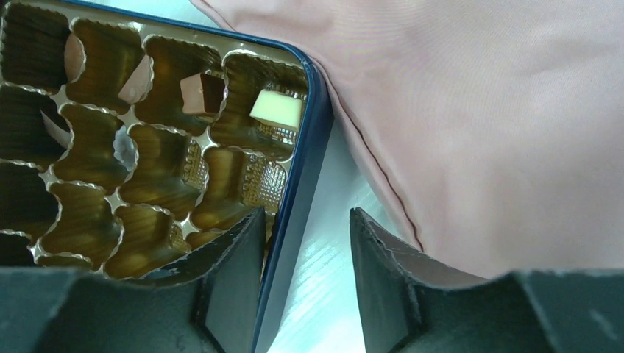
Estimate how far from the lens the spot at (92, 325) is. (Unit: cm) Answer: 3.2
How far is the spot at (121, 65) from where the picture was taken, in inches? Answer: 7.1
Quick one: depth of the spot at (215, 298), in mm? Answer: 61
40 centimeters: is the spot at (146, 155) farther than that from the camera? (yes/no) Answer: no
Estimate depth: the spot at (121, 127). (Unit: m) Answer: 0.189
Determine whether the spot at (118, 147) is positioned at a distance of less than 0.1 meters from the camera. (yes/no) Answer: no
